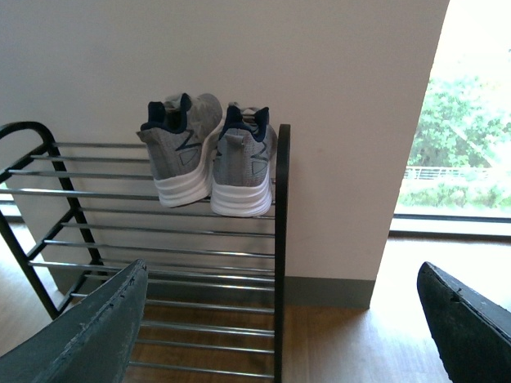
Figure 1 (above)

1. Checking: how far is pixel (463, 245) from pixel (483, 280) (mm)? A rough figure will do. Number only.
188
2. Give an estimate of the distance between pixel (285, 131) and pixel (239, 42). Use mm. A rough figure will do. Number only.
174
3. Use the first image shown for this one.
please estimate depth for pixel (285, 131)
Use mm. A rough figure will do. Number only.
529
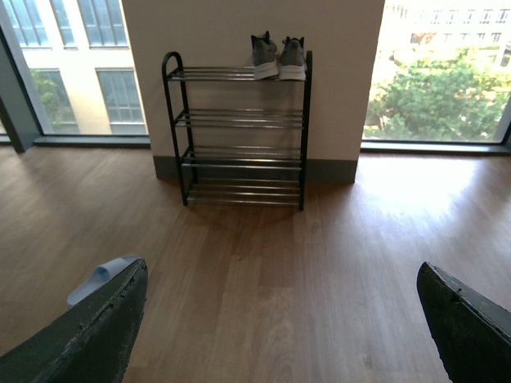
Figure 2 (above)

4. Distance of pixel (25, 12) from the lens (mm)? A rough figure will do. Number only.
1634
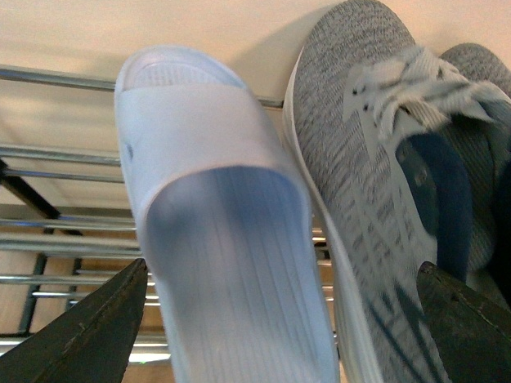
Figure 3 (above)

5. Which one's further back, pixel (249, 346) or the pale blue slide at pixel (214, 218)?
pale blue slide at pixel (214, 218)
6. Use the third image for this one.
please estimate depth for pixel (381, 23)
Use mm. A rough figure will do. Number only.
209
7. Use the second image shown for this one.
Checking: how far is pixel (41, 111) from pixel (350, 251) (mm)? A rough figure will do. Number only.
1854
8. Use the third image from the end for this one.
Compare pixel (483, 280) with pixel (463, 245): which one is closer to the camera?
pixel (483, 280)
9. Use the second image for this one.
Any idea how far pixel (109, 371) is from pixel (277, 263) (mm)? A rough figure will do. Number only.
948
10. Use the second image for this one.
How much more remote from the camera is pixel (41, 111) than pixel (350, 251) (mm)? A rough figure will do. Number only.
814
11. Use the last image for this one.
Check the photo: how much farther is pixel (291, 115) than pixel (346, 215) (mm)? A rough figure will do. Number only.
46
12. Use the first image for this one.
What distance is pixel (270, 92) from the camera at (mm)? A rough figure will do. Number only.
595
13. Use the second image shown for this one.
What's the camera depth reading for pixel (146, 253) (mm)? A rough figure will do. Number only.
1047
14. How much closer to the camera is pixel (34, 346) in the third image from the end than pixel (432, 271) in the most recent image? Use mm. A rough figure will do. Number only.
30
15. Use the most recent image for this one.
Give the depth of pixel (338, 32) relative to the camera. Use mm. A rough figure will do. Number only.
207
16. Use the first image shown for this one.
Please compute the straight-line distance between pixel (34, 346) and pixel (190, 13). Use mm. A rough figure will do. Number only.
574
